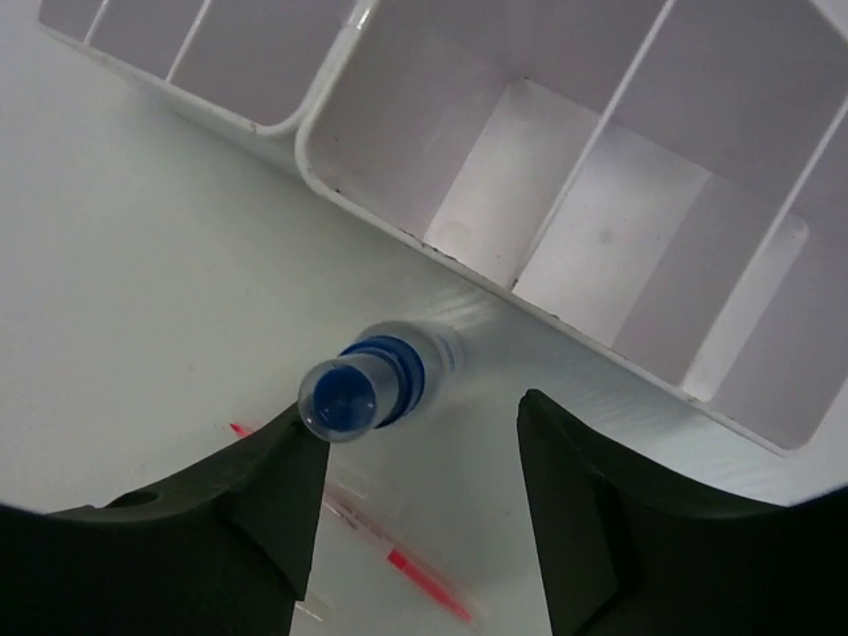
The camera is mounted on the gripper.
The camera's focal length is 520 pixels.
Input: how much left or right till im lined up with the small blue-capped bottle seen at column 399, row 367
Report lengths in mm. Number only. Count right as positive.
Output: -5
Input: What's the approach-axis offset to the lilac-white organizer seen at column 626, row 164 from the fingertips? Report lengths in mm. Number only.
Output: 109
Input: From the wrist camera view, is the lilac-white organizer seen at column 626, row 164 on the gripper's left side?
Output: No.
